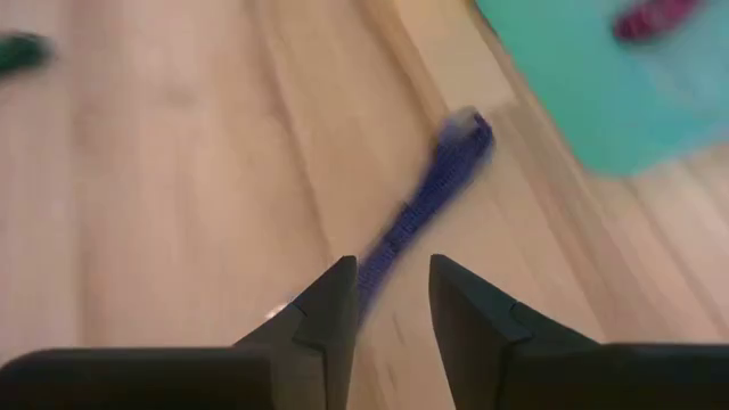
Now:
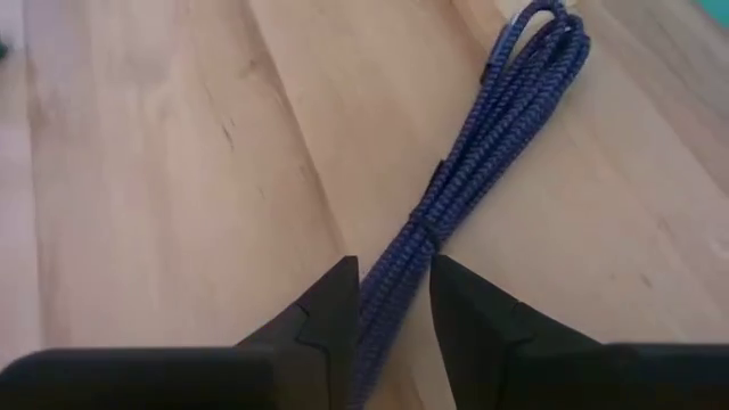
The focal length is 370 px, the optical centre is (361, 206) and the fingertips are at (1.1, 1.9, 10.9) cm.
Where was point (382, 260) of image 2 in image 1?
[361, 267]
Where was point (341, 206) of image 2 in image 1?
[329, 226]
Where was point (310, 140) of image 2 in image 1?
[310, 173]
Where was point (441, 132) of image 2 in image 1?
[400, 180]
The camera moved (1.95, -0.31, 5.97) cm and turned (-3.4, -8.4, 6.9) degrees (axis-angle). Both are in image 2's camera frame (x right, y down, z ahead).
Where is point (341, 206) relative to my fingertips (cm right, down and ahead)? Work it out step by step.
Same point in image 1: (329, 226)
Lens distortion: small
With the camera's turn undone = (329, 226) rotated by (3.4, 8.4, -6.9) degrees = (385, 204)
Shift in x = 385 - 341 = 44 px
Pixels from centre = 385 - 361 = 24 px
Depth = (focal length · move right - pixels from centre · move ahead) / shift = (370 · 1.95 - 24 · 5.97) / 44 = (721.5 - 143.28) / 44 = 578.22 / 44 = 13.1 cm
Right of the camera = (x - centre x) · depth / focal length = (341 - 361) · 13.1 / 370 = -0.7 cm
Down from the camera = (y - centre y) · depth / focal length = (206 - 206) · 13.1 / 370 = 0.0 cm
From the fingertips = (right, down, depth) - fingertips = (-0.7, 0.0, 13.1) - (1.1, 1.9, 10.9) = (-1.8, -1.9, 2.2) cm
If I closed now, would that point be between the fingertips? no
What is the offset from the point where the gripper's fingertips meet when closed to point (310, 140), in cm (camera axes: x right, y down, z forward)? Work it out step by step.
Same point in image 1: (310, 173)
Lens distortion: small
With the camera's turn undone = (310, 173) rotated by (3.4, 8.4, -6.9) degrees = (359, 154)
Shift in x = 359 - 310 = 49 px
Pixels from centre = 359 - 361 = -2 px
Depth = (focal length · move right - pixels from centre · move ahead) / shift = (370 · 1.95 - (-2) · 5.97) / 49 = (721.5 - (-11.94)) / 49 = 733.44 / 49 = 15.0 cm
Right of the camera = (x - centre x) · depth / focal length = (310 - 361) · 15.0 / 370 = -2.1 cm
Down from the camera = (y - centre y) · depth / focal length = (140 - 206) · 15.0 / 370 = -2.7 cm
From the fingertips = (right, down, depth) - fingertips = (-2.1, -2.7, 15.0) - (1.1, 1.9, 10.9) = (-3.2, -4.6, 4.1) cm
If I closed now, would that point be between the fingertips? no
